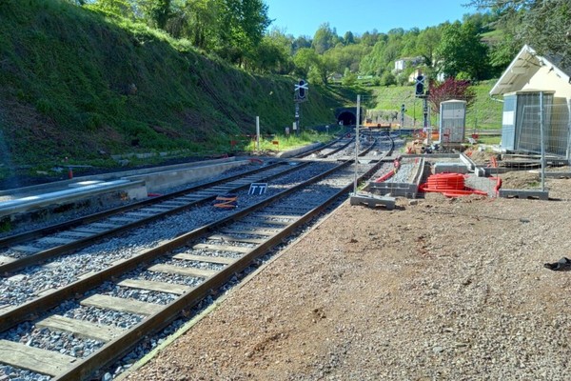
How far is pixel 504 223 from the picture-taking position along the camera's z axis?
23.7 ft

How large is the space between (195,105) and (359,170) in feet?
50.2

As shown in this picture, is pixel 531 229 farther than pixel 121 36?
No

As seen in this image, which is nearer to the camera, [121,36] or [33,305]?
[33,305]

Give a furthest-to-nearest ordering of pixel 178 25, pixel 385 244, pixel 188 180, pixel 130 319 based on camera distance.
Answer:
pixel 178 25 > pixel 188 180 > pixel 385 244 > pixel 130 319

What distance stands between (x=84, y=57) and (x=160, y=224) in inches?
641

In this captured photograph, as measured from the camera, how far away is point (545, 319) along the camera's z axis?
3.72 meters

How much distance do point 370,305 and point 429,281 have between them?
0.94 m

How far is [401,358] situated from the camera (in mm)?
3246

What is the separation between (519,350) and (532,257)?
8.27 ft

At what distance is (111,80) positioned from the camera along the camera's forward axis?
21.7 m

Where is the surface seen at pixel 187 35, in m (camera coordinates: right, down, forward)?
(-10.14, -15.93, 41.94)

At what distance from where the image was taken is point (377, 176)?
14383mm

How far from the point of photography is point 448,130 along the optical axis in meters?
22.7

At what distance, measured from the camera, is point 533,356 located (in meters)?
3.17

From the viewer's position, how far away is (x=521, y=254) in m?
5.50

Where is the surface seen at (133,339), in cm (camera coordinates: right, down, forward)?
(-140, 138, 376)

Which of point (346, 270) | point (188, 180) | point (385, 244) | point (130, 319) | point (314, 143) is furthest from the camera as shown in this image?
point (314, 143)

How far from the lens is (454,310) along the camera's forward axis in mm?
3973

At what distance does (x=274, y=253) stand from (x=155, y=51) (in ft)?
80.0

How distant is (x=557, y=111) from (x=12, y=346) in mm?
17452

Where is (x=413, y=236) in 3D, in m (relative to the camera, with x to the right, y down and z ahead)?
(2.11, 0.76, 6.72)

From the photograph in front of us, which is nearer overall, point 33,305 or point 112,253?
point 33,305
